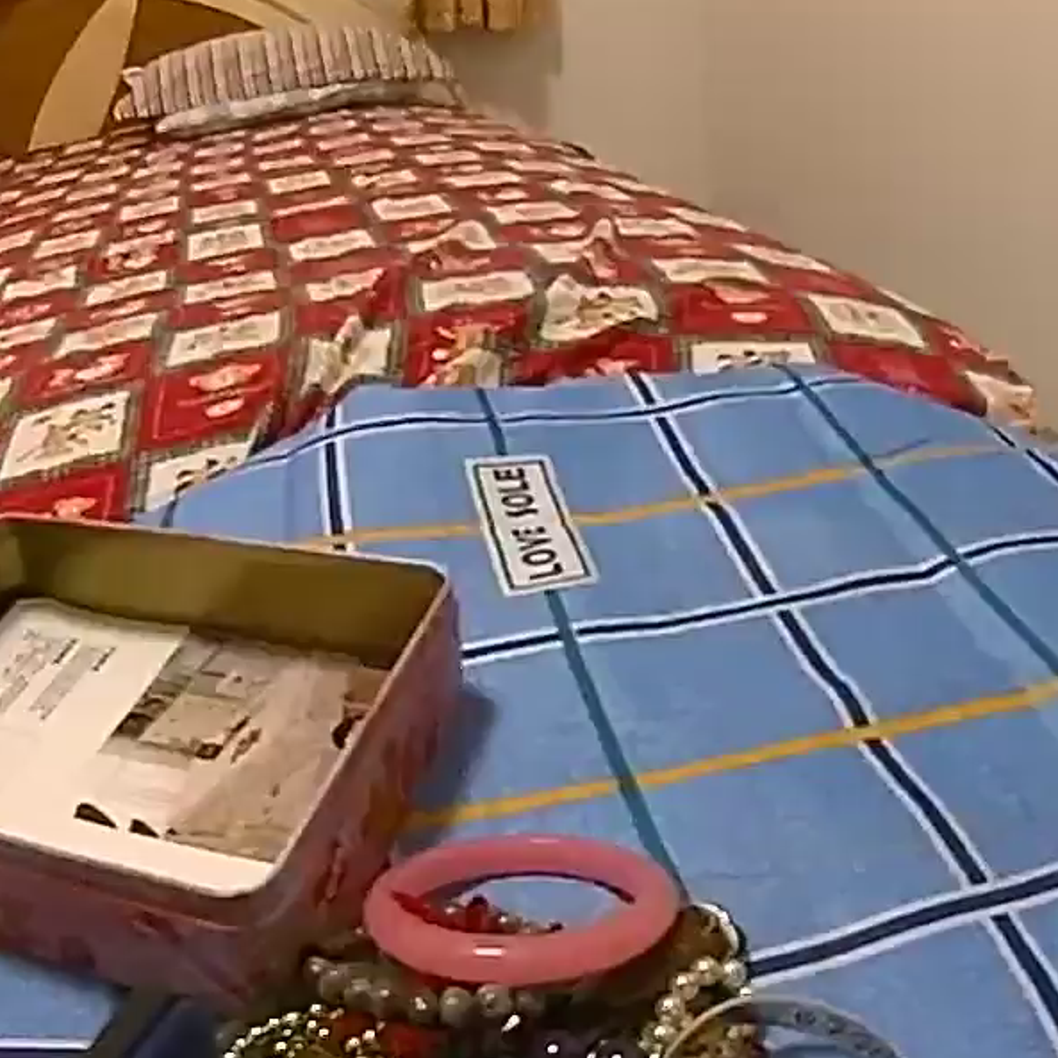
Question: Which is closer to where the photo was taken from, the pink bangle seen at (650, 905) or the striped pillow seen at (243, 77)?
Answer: the pink bangle

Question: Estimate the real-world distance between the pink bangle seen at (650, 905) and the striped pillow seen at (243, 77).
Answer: approximately 1988 mm

